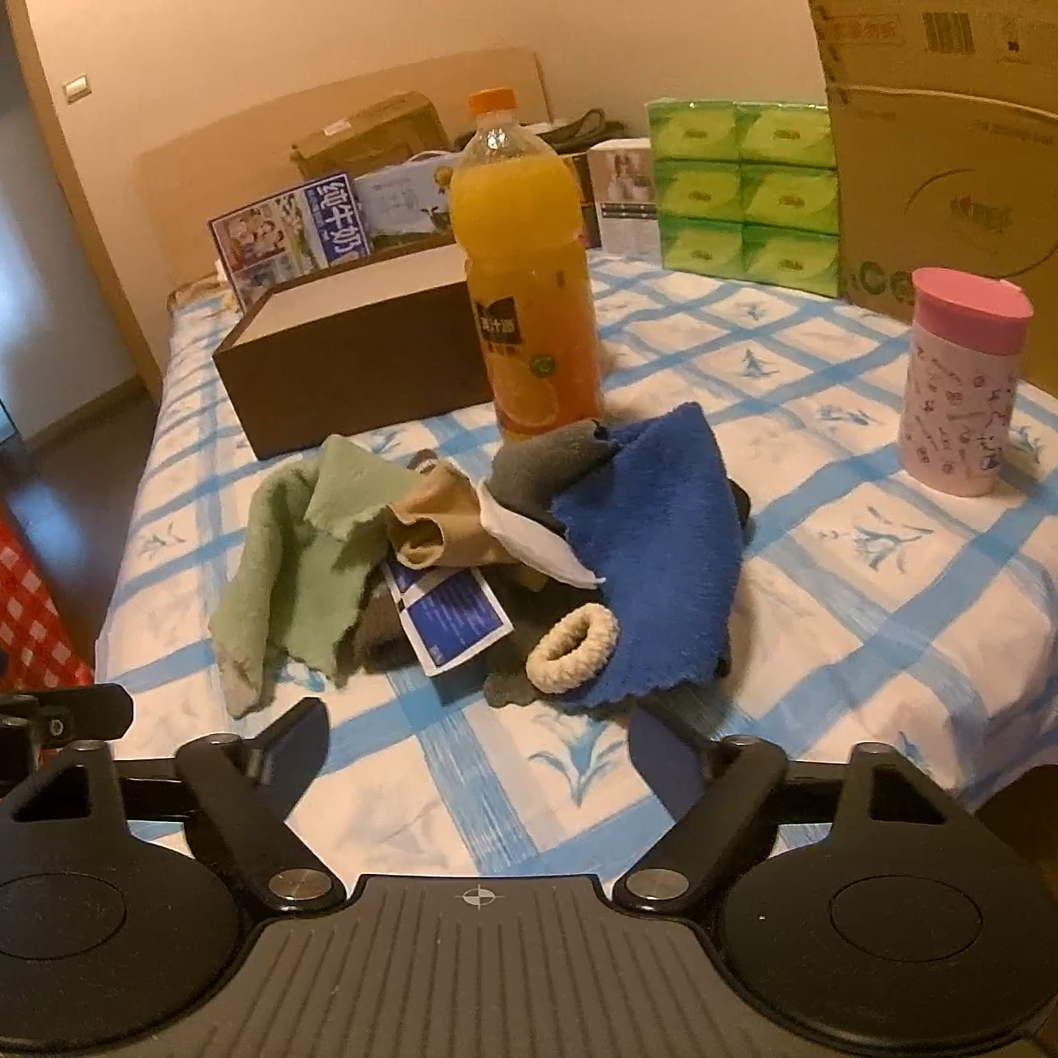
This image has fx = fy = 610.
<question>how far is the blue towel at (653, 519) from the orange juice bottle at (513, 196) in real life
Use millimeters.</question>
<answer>My estimate is 223 millimeters.</answer>
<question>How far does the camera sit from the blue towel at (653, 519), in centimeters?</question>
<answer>Looks like 29.1 centimeters.</answer>
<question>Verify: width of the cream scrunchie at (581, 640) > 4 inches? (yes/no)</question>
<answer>No.</answer>
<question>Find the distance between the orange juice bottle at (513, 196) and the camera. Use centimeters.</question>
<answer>I'd estimate 33.4 centimeters.</answer>
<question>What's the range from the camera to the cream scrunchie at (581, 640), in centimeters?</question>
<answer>It's 30.0 centimeters away.</answer>
